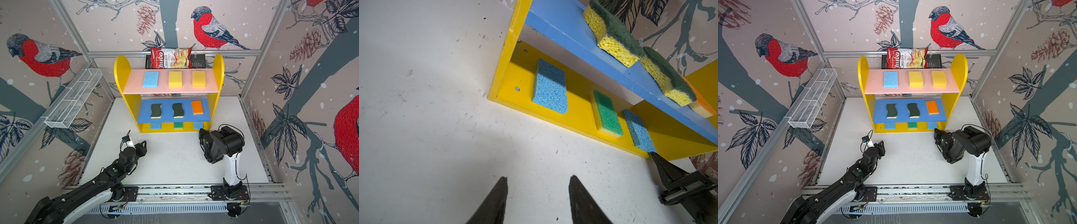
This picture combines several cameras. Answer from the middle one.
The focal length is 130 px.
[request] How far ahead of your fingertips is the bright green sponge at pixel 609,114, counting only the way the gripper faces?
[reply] 21.6 cm.
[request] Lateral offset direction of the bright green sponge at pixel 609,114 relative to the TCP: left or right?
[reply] Right.
